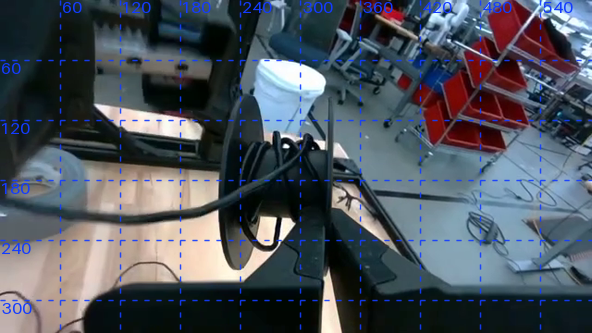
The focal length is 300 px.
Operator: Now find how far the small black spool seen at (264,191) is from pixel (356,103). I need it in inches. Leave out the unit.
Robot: 153.1
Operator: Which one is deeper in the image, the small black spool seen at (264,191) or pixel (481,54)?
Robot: pixel (481,54)
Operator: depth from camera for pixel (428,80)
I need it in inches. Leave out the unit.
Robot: 130.7
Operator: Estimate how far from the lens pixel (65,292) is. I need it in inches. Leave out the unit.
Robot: 13.3
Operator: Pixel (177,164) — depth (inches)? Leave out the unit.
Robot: 22.1
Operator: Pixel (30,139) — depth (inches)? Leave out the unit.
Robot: 3.9
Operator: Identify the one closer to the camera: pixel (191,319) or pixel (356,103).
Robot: pixel (191,319)
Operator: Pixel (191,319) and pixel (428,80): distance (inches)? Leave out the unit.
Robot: 147.1
